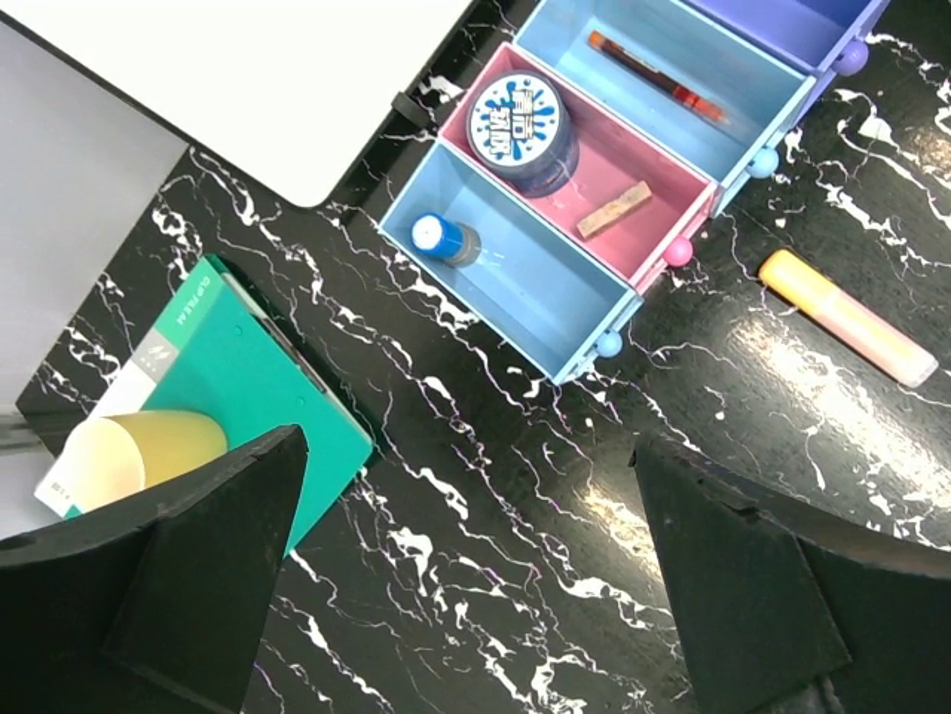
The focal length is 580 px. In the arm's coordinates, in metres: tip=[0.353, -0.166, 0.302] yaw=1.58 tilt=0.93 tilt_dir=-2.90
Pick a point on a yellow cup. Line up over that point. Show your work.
Yellow cup: pixel (116, 457)
Where the gripper would land: (593, 401)
Gap right in the image ~ -0.351 m
Gap up in the image ~ -0.048 m
Image right, in the arm's axes = (cos(yaw), sin(yaw)) = (cos(1.58), sin(1.58)) = (-0.009, 1.000)
Image up, in the arm's axes = (-sin(yaw), cos(yaw)) = (-1.000, -0.009)
Move = gap right * image right + gap up * image up = -0.351 * (-0.009, 1.000) + (-0.048) * (-1.000, -0.009) = (0.051, -0.351) m
Target = tip + move = (0.353, -0.166) + (0.051, -0.351) = (0.404, -0.517) m
Length of the move = sqrt(0.051**2 + (-0.351)**2) = 0.355 m
Lined up before moving (within 0.02 m)? 0.355 >= 0.02, so no
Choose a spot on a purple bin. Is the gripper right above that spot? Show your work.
Purple bin: pixel (818, 36)
Where the gripper would land: (593, 401)
Gap right in the image ~ 0.149 m
Gap up in the image ~ 0.245 m
Image right, in the arm's axes = (cos(yaw), sin(yaw)) = (cos(1.58), sin(1.58)) = (-0.009, 1.000)
Image up, in the arm's axes = (-sin(yaw), cos(yaw)) = (-1.000, -0.009)
Move = gap right * image right + gap up * image up = 0.149 * (-0.009, 1.000) + 0.245 * (-1.000, -0.009) = (-0.246, 0.147) m
Target = tip + move = (0.353, -0.166) + (-0.246, 0.147) = (0.107, -0.019) m
Length of the move = sqrt((-0.246)**2 + 0.147**2) = 0.287 m
Lined up (within 0.02 m)? 0.287 >= 0.02, so no
